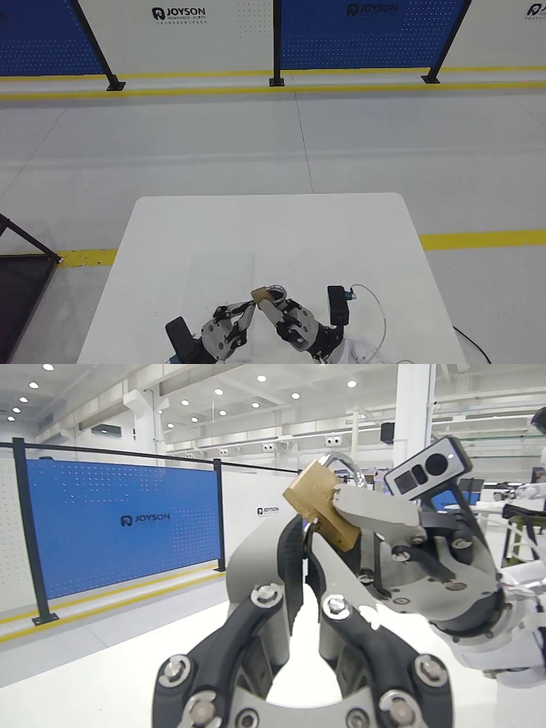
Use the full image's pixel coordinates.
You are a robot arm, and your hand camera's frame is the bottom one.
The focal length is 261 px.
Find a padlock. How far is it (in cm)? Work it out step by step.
Location: (322, 504)
Opposite edges: (298, 477), (359, 533)
Span in the image = sqrt((359 - 298)^2 + (533 - 477)^2) = 83 px
Actual span: about 4.5 cm
Distance = focal length * actual span / span in the image = 261 * 4.5 / 83 = 14.2 cm
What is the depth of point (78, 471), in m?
1.654
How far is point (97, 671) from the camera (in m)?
0.403
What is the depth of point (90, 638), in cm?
143.9
